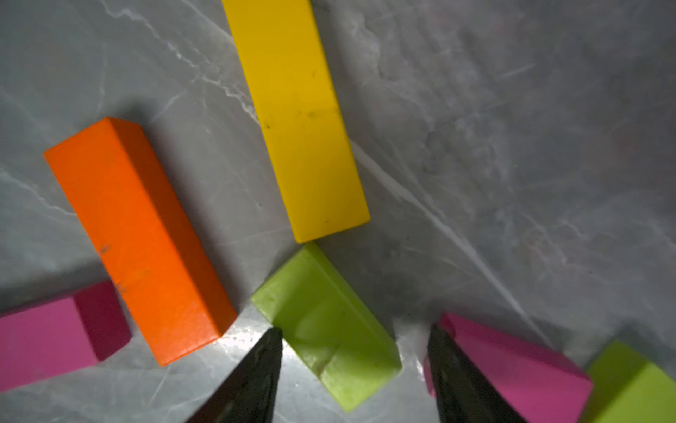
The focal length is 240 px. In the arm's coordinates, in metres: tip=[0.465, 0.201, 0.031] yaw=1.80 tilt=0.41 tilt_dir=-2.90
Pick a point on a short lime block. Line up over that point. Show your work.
Short lime block: pixel (321, 315)
Going straight down, the gripper lands at: (346, 342)
Offset right in the picture ≈ -0.010 m
Offset up in the picture ≈ 0.011 m
Picture right, in the arm's axes = (cos(yaw), sin(yaw)) = (cos(1.80), sin(1.80)) = (-0.227, 0.974)
Picture up, in the arm's axes = (-sin(yaw), cos(yaw)) = (-0.974, -0.227)
Move = offset right × picture right + offset up × picture up = -0.010 × (-0.227, 0.974) + 0.011 × (-0.974, -0.227) = (-0.008, -0.012) m
New position = tip + move = (0.465, 0.201) + (-0.008, -0.012) = (0.457, 0.189) m
Length of the move = √((-0.008)² + (-0.012)²) = 0.014 m
Lined up already (within 0.02 m)? 0.014 < 0.02, so yes
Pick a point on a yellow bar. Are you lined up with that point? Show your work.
Yellow bar: pixel (295, 121)
Going straight down, the gripper lands at: (346, 342)
Offset right in the picture ≈ -0.019 m
Offset up in the picture ≈ 0.080 m
Picture right, in the arm's axes = (cos(yaw), sin(yaw)) = (cos(1.80), sin(1.80)) = (-0.227, 0.974)
Picture up, in the arm's axes = (-sin(yaw), cos(yaw)) = (-0.974, -0.227)
Move = offset right × picture right + offset up × picture up = -0.019 × (-0.227, 0.974) + 0.080 × (-0.974, -0.227) = (-0.074, -0.037) m
New position = tip + move = (0.465, 0.201) + (-0.074, -0.037) = (0.391, 0.164) m
Length of the move = √((-0.074)² + (-0.037)²) = 0.083 m
Lined up (within 0.02 m)? 0.083 ≥ 0.02, so no
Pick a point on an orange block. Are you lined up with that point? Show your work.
Orange block: pixel (134, 238)
Going straight down, the gripper lands at: (346, 342)
Offset right in the picture ≈ -0.084 m
Offset up in the picture ≈ 0.039 m
Picture right, in the arm's axes = (cos(yaw), sin(yaw)) = (cos(1.80), sin(1.80)) = (-0.227, 0.974)
Picture up, in the arm's axes = (-sin(yaw), cos(yaw)) = (-0.974, -0.227)
Move = offset right × picture right + offset up × picture up = -0.084 × (-0.227, 0.974) + 0.039 × (-0.974, -0.227) = (-0.019, -0.091) m
New position = tip + move = (0.465, 0.201) + (-0.019, -0.091) = (0.446, 0.110) m
Length of the move = √((-0.019)² + (-0.091)²) = 0.093 m
Lined up (within 0.02 m)? 0.093 ≥ 0.02, so no
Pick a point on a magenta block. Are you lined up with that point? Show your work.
Magenta block: pixel (512, 370)
Going straight down, the gripper lands at: (346, 342)
Offset right in the picture ≈ 0.068 m
Offset up in the picture ≈ -0.012 m
Picture right, in the arm's axes = (cos(yaw), sin(yaw)) = (cos(1.80), sin(1.80)) = (-0.227, 0.974)
Picture up, in the arm's axes = (-sin(yaw), cos(yaw)) = (-0.974, -0.227)
Move = offset right × picture right + offset up × picture up = 0.068 × (-0.227, 0.974) + (-0.012) × (-0.974, -0.227) = (-0.004, 0.069) m
New position = tip + move = (0.465, 0.201) + (-0.004, 0.069) = (0.461, 0.270) m
Length of the move = √((-0.004)² + 0.069²) = 0.069 m
Lined up (within 0.02 m)? 0.069 ≥ 0.02, so no
